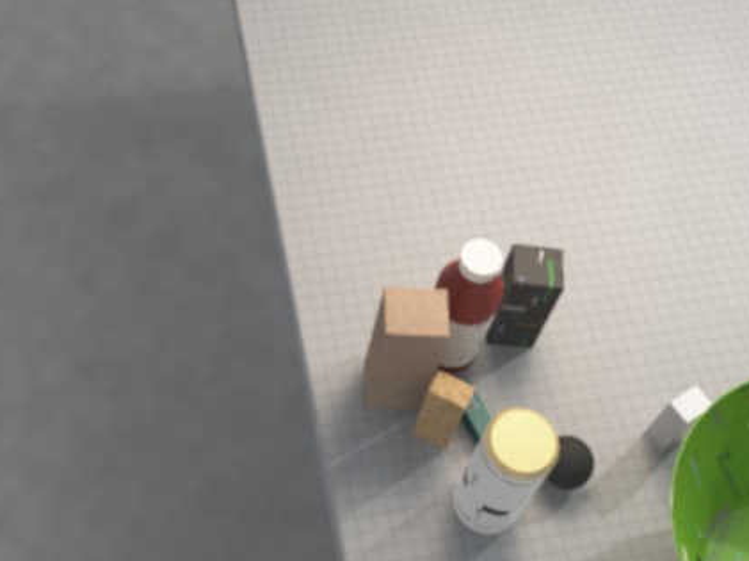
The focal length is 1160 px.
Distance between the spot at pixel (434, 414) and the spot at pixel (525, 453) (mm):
111 millimeters
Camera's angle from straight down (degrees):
30°
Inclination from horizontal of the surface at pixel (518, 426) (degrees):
0°
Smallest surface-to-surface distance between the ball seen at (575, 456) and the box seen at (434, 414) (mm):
70 millimeters
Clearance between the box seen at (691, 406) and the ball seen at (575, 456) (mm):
59 millimeters
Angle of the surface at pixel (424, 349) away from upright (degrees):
0°
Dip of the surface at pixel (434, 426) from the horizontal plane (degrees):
90°
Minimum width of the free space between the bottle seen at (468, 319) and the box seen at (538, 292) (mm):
9 millimeters
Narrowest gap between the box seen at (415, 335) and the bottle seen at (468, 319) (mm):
5 millimeters
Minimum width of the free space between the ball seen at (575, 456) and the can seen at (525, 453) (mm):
22 millimeters
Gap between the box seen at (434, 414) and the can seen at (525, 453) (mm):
26 millimeters
